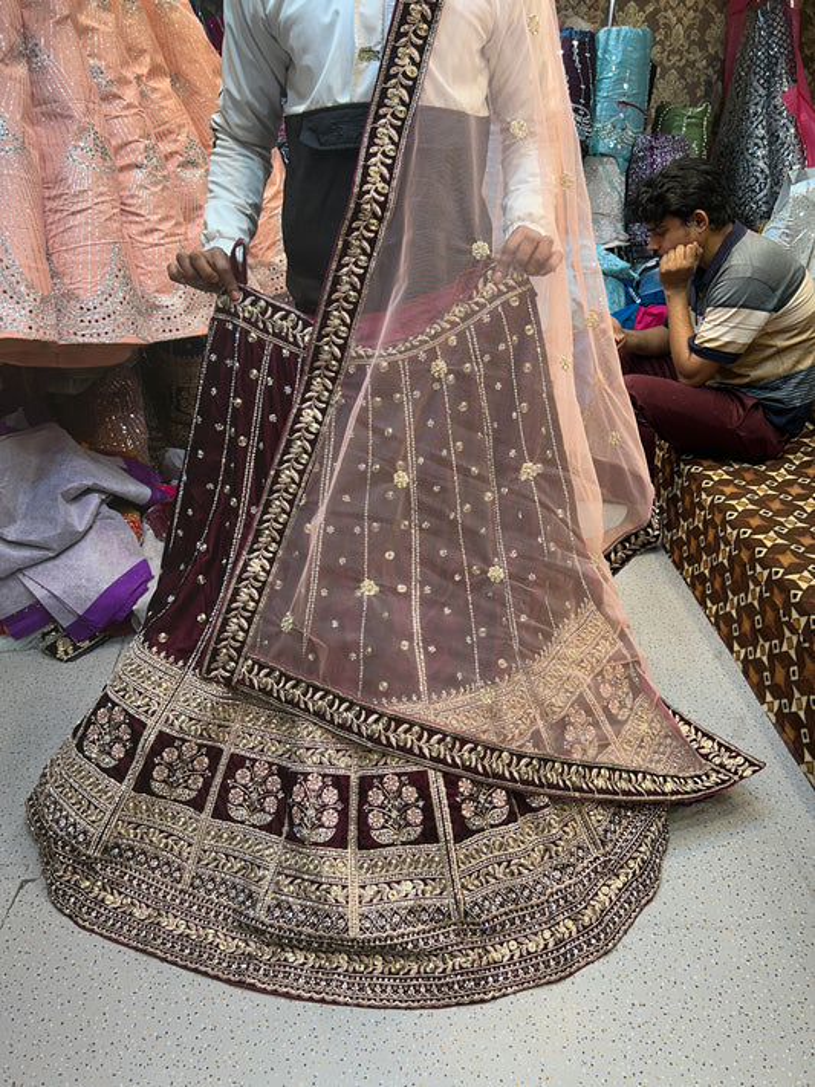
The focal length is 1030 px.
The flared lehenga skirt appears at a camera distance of 4.8 ft.
